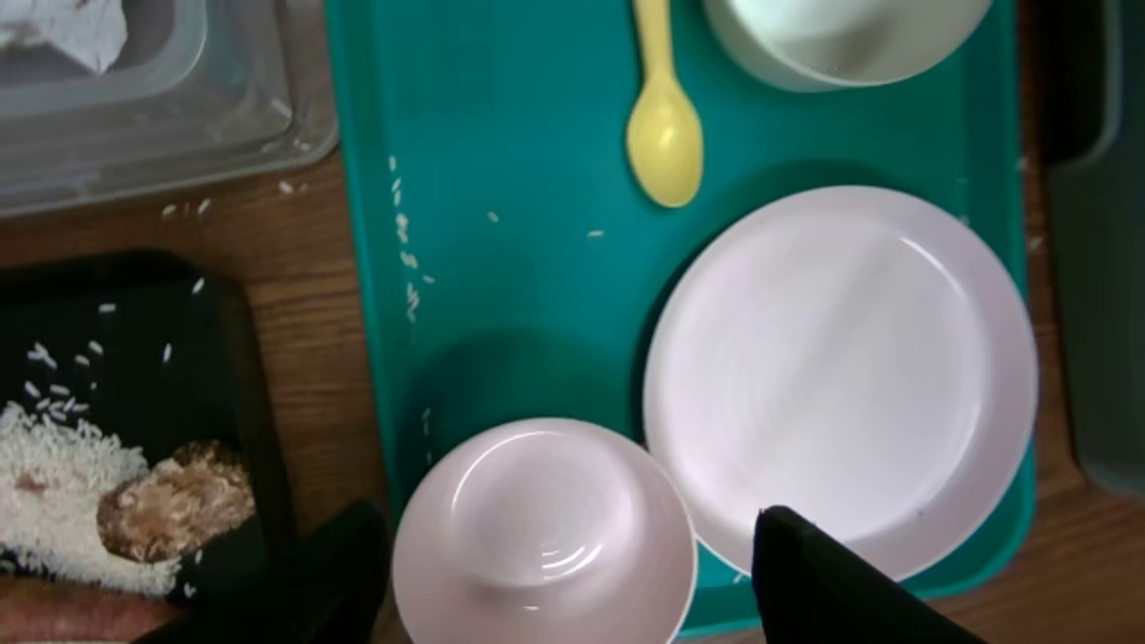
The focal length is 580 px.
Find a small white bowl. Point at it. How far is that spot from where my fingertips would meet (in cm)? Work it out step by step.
Where the fingertips would meet: at (567, 529), depth ~ 9.5 cm
Small white bowl: at (546, 544), depth ~ 26.3 cm
Ahead = object depth - fingertip depth = 26.3 - 9.5 = 16.8 cm
Right of the fingertips ~ -1.1 cm
Down from the fingertips ~ 6.6 cm
Straight-line distance = sqrt(ahead**2 + right**2 + down**2) = sqrt(16.8**2 + (-1.1)**2 + 6.6**2) = 18.1 cm
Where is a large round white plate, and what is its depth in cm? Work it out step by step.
Location: (841, 378)
Opposite edges: (647, 375), (1037, 389)
Apparent size = sqrt((1037 - 647)**2 + (389 - 375)**2) = 390 px
True size ~ 18.6 cm
Distance from the camera = focal length * true size / apparent size = 580 * 18.6 / 390 = 27.7 cm
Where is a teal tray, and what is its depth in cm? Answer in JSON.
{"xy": [487, 86], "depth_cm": 25.9}
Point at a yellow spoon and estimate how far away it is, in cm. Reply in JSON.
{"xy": [666, 136], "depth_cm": 25.5}
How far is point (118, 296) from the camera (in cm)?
25.2
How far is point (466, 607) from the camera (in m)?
0.249
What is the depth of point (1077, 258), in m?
0.279
